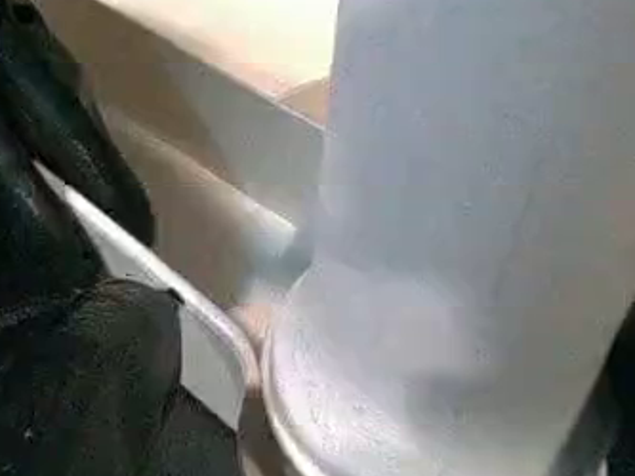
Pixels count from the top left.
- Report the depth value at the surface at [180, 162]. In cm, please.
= 22.1
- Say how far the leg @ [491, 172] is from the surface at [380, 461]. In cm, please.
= 3.8
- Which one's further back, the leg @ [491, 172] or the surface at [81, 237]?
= surface at [81, 237]
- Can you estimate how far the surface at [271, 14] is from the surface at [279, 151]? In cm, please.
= 11.3
